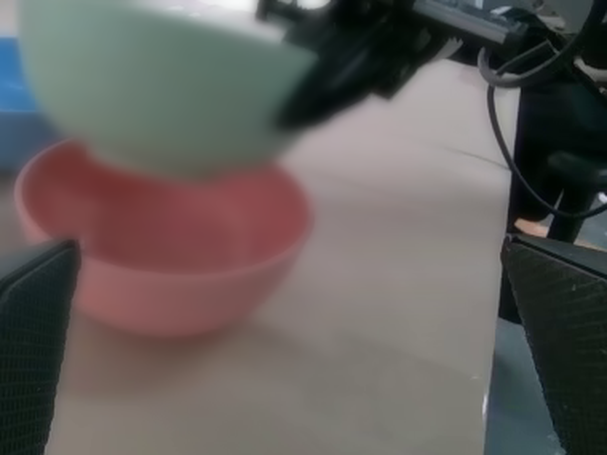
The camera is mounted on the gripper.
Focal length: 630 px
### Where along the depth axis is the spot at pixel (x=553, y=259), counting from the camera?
3.5 inches

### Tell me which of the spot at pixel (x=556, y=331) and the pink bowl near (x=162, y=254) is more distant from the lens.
The pink bowl near (x=162, y=254)

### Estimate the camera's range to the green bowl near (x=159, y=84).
8.5 inches

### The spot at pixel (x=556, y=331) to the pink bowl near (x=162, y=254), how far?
10.3 inches

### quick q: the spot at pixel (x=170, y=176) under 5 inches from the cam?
No

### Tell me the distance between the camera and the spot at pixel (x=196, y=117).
8.9 inches

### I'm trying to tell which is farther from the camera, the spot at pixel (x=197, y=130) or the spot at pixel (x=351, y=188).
The spot at pixel (x=351, y=188)

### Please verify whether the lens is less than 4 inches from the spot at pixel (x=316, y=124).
No

